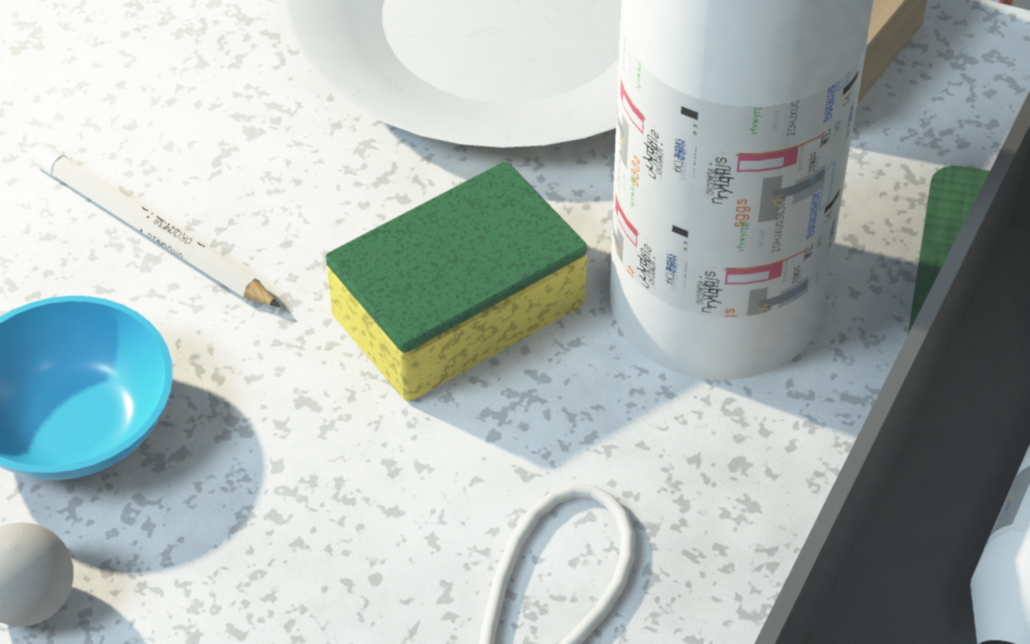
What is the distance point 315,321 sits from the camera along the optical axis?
35.44 inches

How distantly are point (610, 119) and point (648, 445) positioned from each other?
0.159m

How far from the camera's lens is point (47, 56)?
998 mm

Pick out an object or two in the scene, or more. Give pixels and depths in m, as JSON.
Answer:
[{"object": "sponge", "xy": [456, 279], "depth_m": 0.864}, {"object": "pencil", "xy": [150, 224], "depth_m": 0.921}]

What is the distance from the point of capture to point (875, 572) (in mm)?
817

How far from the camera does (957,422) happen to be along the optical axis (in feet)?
2.822

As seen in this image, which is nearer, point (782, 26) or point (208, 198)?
point (782, 26)

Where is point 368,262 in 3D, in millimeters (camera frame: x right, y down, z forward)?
(-58, -23, 869)

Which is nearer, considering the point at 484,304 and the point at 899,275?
the point at 484,304

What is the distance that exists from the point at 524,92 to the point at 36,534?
31.0 cm

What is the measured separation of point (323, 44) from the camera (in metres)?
0.977

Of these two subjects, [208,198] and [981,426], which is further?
[208,198]

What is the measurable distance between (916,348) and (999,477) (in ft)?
0.272

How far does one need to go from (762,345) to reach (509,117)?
167 millimetres

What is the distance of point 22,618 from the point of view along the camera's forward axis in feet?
2.595

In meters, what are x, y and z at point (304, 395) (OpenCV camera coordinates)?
(-0.084, 0.029, 0.876)

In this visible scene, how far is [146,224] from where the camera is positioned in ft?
3.025

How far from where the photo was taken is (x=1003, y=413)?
2.831 ft
